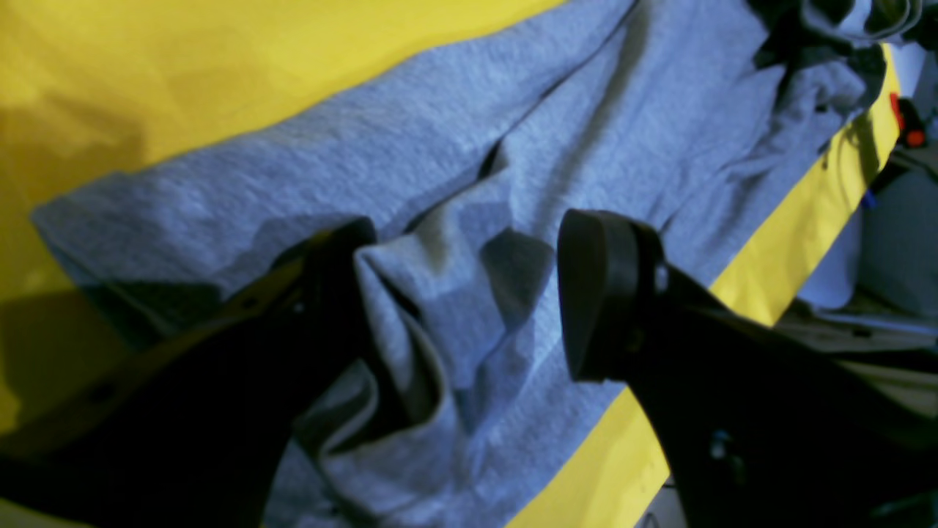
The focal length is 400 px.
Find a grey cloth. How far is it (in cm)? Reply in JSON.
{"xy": [623, 111], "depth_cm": 18.8}
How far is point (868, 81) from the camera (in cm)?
32.3
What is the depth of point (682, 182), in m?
0.22
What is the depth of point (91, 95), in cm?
10.5
